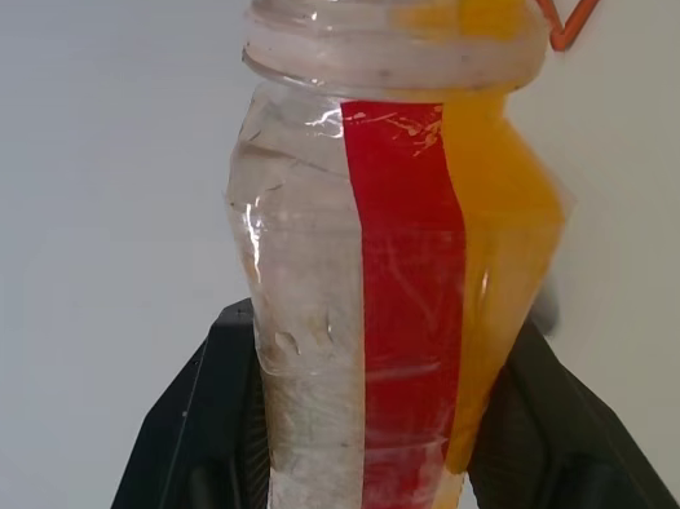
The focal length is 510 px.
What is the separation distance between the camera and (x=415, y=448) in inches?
2.90

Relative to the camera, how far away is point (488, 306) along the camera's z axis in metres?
0.064

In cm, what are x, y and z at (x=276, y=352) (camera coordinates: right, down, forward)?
(-0.9, 1.3, 6.8)

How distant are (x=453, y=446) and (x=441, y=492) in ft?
0.036

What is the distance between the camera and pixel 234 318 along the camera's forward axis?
76 millimetres

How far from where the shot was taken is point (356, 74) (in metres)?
0.062

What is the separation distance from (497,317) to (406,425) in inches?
0.78

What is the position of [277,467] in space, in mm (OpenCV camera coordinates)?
(-10, 33, 78)

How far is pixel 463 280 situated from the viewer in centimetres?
6.2

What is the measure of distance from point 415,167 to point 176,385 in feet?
0.138

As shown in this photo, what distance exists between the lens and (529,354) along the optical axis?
69 mm

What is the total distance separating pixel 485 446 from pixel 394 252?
3.5cm

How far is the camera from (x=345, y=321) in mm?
65

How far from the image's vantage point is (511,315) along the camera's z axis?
67mm

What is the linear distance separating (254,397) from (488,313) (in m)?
0.032

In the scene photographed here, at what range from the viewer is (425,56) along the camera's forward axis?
0.199 ft

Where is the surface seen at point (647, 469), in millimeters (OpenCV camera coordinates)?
(38, 27, 64)
